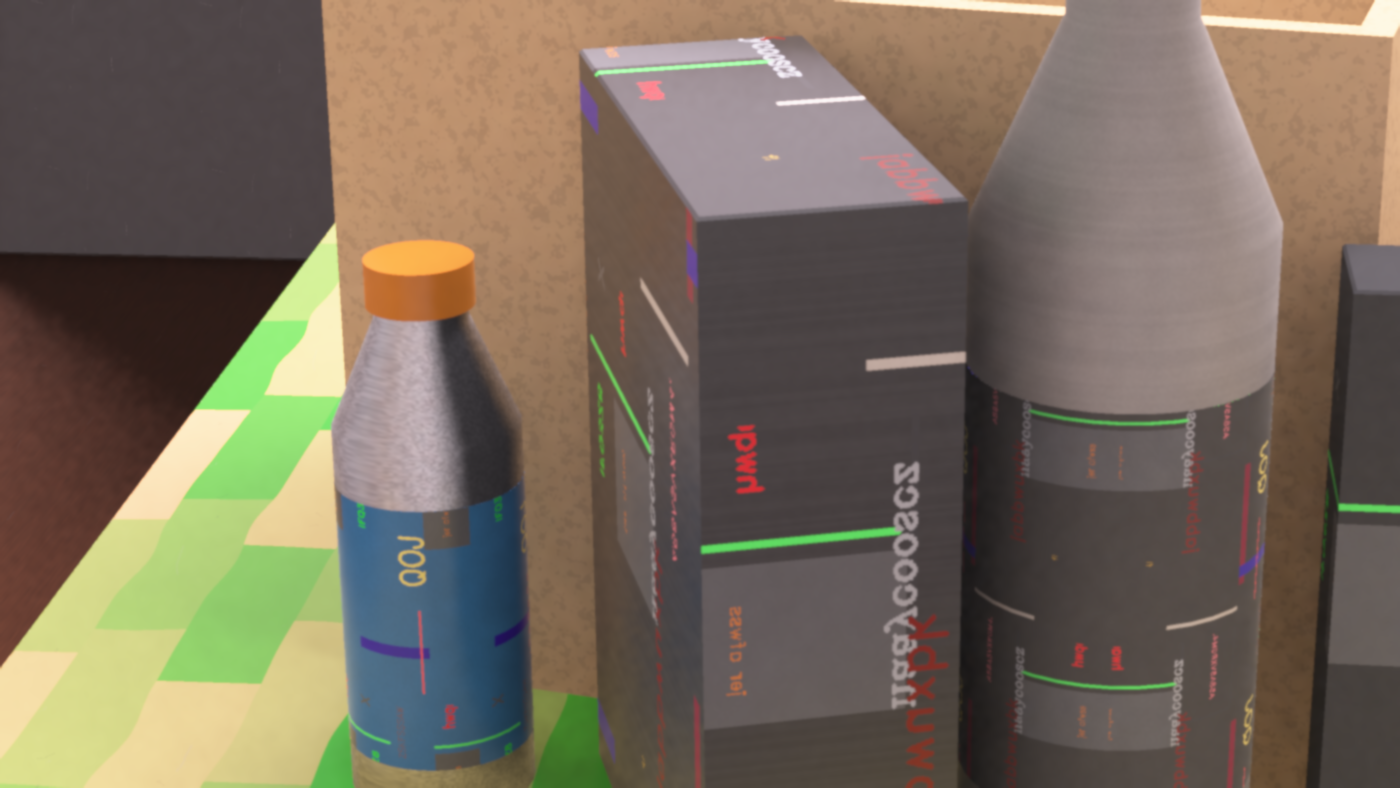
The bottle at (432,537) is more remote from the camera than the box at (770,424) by 13 cm.
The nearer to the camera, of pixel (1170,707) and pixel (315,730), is pixel (1170,707).
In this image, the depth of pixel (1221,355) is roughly 69 cm.
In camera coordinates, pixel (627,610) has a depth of 78 cm.
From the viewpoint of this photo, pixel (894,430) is 66 cm away.
